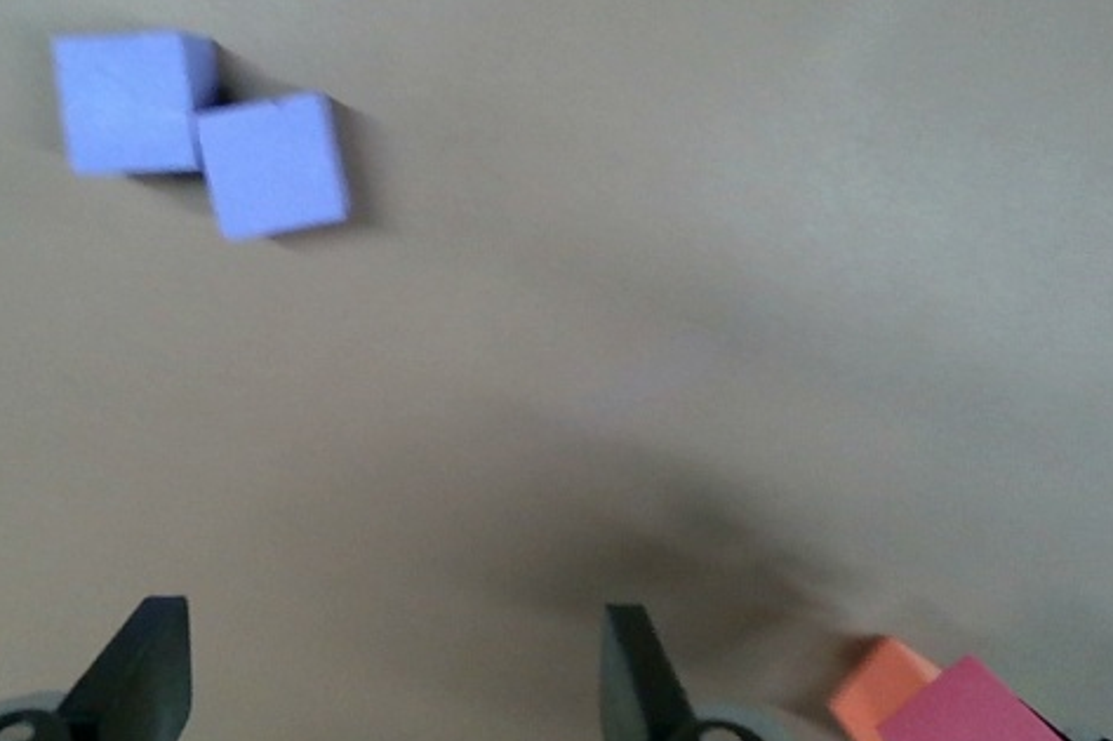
(1) A person faces the camera. To push the orange block seen at x=892, y=671 toward the light blue block seen at x=132, y=90, which way should they slide it, their left or right?
A: left
B: right
Solution: B: right
(2) After a horizontal flip of the image, would the orange block seen at x=892, y=671 sit on the right side of the light blue block seen at x=132, y=90?
A: no
B: yes
Solution: A: no
